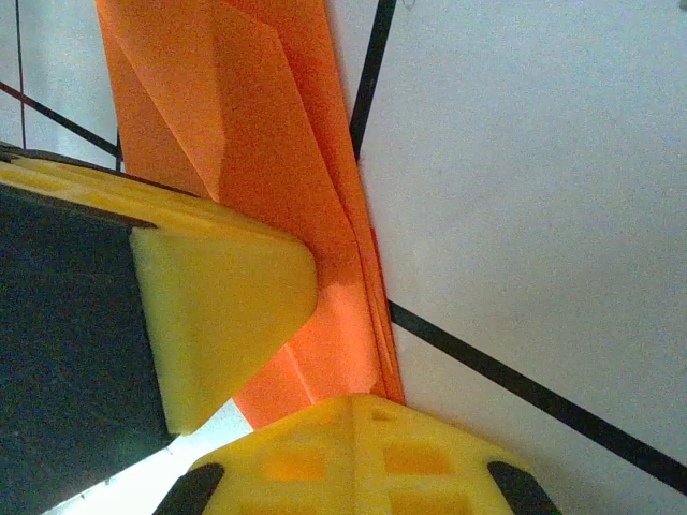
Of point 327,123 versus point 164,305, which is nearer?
point 164,305

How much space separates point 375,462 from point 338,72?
0.071 meters

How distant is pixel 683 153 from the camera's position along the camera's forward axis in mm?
53

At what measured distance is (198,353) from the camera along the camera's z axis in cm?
6.6

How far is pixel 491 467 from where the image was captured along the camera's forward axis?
0.061 m

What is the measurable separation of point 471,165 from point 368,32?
3.2cm

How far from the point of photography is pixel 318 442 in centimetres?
7.0

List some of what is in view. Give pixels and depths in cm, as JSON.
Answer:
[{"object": "paper", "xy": [267, 161], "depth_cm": 9.6}]

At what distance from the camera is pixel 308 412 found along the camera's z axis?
8.1cm

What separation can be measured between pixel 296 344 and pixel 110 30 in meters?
0.116

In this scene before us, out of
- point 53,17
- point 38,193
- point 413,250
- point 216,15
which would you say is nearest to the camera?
point 38,193

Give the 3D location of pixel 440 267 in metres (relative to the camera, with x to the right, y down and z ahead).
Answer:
(0.018, 0.001, 0.077)

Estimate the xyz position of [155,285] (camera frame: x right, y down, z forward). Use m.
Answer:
(-0.027, 0.003, 0.060)

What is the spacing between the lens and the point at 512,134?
65 millimetres

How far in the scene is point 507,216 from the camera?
6.8 cm

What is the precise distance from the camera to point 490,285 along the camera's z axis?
7.1 centimetres

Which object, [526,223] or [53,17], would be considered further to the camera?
[53,17]

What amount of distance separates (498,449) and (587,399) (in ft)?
0.051
